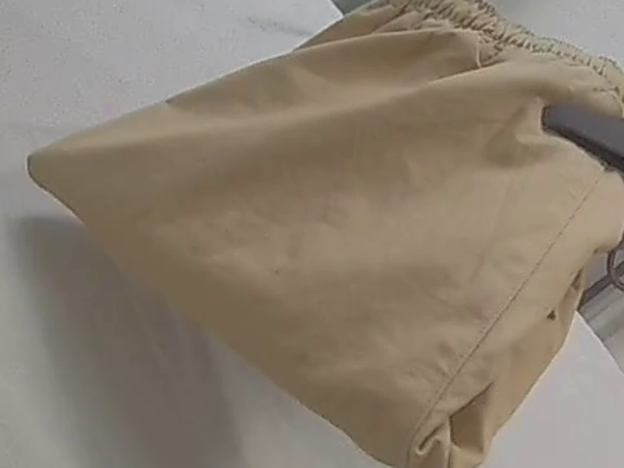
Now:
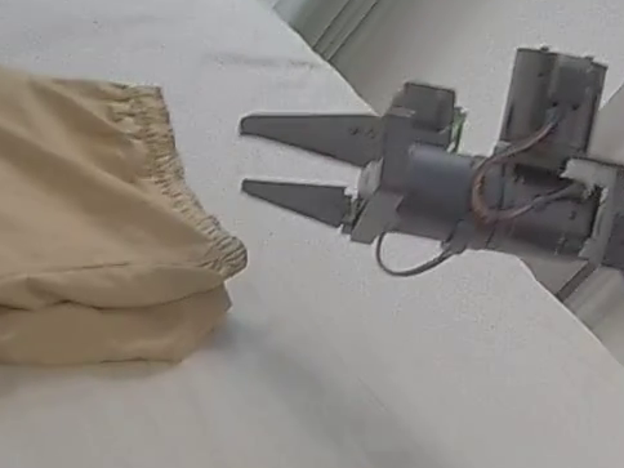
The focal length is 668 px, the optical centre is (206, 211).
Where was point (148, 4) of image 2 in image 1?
out of view
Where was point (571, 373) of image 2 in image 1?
[578, 381]
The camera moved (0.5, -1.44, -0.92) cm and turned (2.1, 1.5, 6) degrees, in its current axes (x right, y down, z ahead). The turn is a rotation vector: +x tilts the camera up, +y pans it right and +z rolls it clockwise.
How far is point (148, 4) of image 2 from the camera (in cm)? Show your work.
Same point in image 1: out of view, so can't triangulate
Depth by eye ≈ 96.2 cm
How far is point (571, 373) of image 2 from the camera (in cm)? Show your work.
Same point in image 1: (578, 381)
Lens distortion: too large to triangulate
Depth by eye ≈ 88.4 cm
